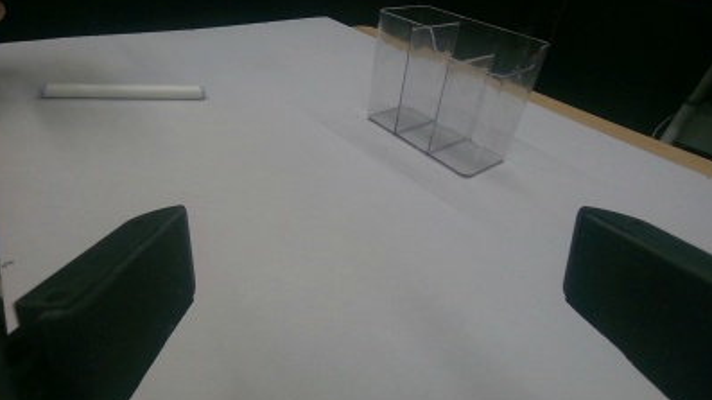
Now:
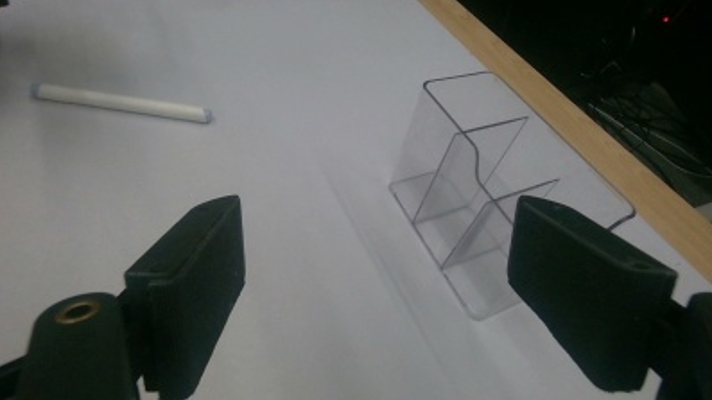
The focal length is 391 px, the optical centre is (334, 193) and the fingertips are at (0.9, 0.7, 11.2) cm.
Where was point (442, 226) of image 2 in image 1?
[419, 133]
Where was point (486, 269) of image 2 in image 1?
[464, 150]
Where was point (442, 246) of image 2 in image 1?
[422, 143]
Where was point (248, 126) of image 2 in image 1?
[237, 99]
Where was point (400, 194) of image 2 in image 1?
[379, 120]
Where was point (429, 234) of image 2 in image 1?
[411, 137]
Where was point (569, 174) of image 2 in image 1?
[502, 51]
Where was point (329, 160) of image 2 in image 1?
[312, 110]
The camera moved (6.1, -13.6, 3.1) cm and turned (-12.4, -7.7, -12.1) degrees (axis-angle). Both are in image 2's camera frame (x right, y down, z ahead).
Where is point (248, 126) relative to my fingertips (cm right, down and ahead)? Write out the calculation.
Same point in image 1: (237, 99)
Lens distortion: small
Without the rotation = (237, 99) rotated by (12.4, 7.7, 12.1) degrees = (318, -8)
Shift in y = -8 - 126 = -134 px
Pixels from centre = -8 - 193 = -201 px
Depth = (focal length × move down - pixels from centre × move ahead) / shift = (391 × (-13.6) - (-201) × 3.1) / (-134) = (-5317.6 - (-623.1)) / (-134) = -4694.5 / (-134) = 35.0 cm
Right of the camera = (x - centre x) × depth / focal length = (248 - 334) × 35.0 / 391 = -7.7 cm
Down from the camera = (y - centre y) × depth / focal length = (126 - 193) × 35.0 / 391 = -6.0 cm
From the fingertips = (right, down, depth) - fingertips = (-7.7, -6.0, 35.0) - (0.9, 0.7, 11.2) = (-8.6, -6.7, 23.8) cm
Between the fingers? no
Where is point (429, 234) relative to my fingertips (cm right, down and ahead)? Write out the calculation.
Same point in image 1: (411, 137)
Lens distortion: small
Without the rotation = (411, 137) rotated by (12.4, 7.7, 12.1) degrees = (494, 68)
Shift in y = 68 - 234 = -166 px
Pixels from centre = 68 - 193 = -125 px
Depth = (focal length × move down - pixels from centre × move ahead) / shift = (391 × (-13.6) - (-125) × 3.1) / (-166) = (-5317.6 - (-387.5)) / (-166) = -4930.1 / (-166) = 29.7 cm
Right of the camera = (x - centre x) × depth / focal length = (429 - 334) × 29.7 / 391 = 7.2 cm
Down from the camera = (y - centre y) × depth / focal length = (234 - 193) × 29.7 / 391 = 3.1 cm
From the fingertips = (right, down, depth) - fingertips = (7.2, 3.1, 29.7) - (0.9, 0.7, 11.2) = (6.3, 2.4, 18.5) cm
Between the fingers? no
